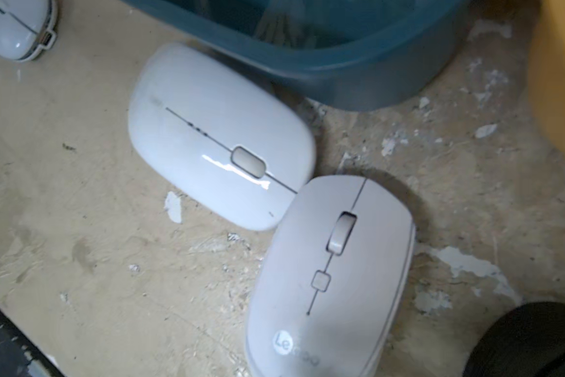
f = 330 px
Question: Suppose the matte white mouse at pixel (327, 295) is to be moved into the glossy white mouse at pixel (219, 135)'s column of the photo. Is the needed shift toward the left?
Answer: yes

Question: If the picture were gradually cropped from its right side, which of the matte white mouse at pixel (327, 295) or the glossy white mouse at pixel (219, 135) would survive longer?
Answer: the glossy white mouse

